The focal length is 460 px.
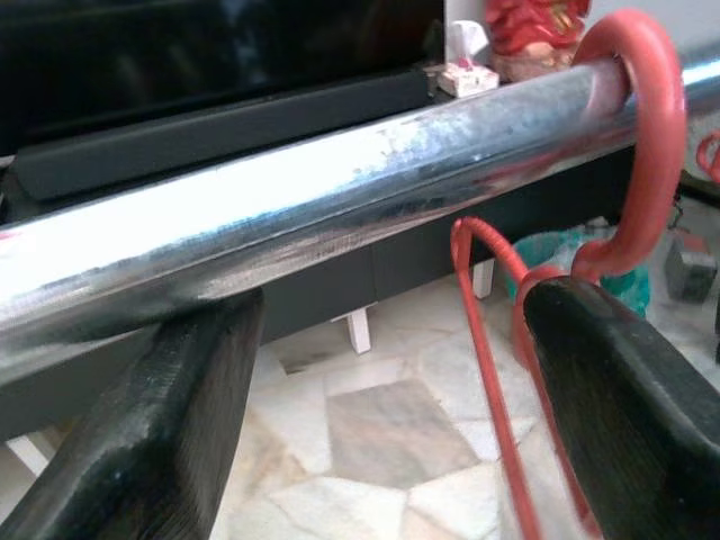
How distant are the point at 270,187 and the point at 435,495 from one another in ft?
3.073

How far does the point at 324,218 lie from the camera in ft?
0.250

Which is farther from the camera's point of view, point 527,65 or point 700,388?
point 527,65

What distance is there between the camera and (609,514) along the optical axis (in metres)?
0.069

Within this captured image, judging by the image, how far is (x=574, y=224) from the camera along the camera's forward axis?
1.151 m

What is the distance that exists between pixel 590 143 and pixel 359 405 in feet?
3.363

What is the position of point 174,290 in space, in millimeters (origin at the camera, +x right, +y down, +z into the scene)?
(-29, 3, 71)

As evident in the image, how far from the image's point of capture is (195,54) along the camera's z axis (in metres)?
0.869

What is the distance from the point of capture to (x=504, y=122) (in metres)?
0.084

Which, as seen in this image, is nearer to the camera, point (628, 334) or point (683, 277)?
point (628, 334)

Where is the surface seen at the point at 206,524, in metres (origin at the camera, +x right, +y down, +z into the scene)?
(-0.025, 0.039, 0.072)

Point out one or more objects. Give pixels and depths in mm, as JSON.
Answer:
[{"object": "rail", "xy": [282, 214], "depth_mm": 74}, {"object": "red hook", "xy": [653, 111], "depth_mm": 84}]

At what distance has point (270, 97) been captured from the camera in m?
0.884

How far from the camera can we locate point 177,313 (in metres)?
0.076

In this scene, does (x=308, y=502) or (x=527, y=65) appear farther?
(x=527, y=65)

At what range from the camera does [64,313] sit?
68 millimetres

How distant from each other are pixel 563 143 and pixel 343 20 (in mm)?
977

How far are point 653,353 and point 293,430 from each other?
103.6 centimetres
